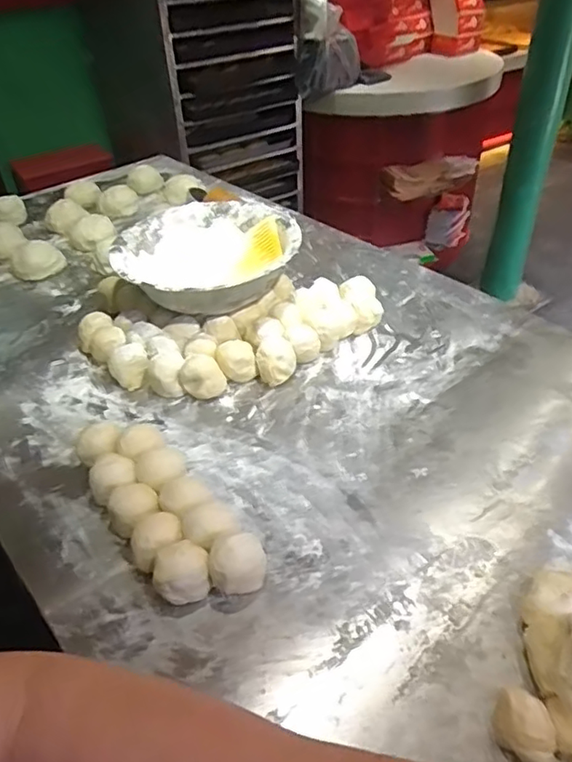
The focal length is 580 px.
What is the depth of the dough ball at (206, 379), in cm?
78.4
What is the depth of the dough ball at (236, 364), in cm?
81.4
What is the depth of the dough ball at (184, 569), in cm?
55.4
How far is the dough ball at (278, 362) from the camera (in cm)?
80.6
